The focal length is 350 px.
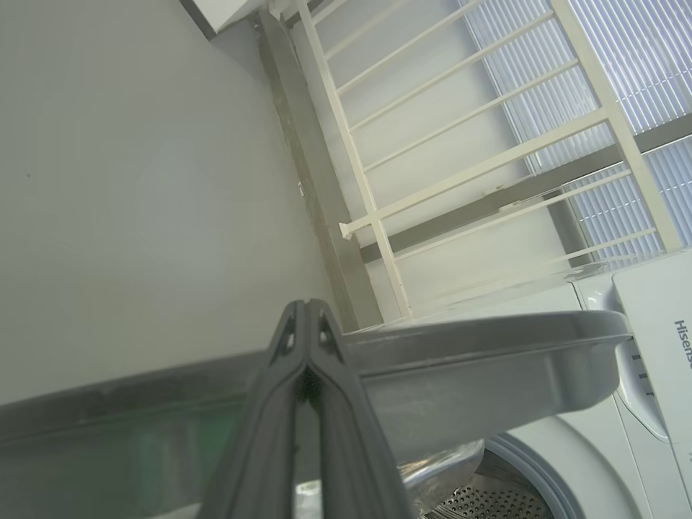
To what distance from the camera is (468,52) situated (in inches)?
43.87

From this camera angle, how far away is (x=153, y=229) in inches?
29.00

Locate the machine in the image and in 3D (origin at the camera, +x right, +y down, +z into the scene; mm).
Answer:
(675,347), at (339, 90, 387)

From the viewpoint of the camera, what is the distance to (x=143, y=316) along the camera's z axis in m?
0.67

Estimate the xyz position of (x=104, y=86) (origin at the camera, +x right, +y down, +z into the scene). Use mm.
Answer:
(-523, -378, 692)

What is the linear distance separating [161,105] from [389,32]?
0.84 meters

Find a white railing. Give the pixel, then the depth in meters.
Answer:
(459,145), 1.135 meters

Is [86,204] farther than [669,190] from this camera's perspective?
No

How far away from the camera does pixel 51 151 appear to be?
0.56 meters

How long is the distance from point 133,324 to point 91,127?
40.8 centimetres

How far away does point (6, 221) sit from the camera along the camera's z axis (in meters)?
0.48

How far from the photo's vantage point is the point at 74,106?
620 mm

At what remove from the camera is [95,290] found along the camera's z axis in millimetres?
590

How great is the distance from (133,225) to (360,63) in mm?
1007

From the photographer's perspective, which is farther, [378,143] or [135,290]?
[378,143]

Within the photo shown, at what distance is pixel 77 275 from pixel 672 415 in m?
0.84

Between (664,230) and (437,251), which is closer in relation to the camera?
(664,230)

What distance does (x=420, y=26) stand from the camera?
46.33 inches

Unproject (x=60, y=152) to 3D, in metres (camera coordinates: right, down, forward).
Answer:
(-0.524, -0.197, 0.580)
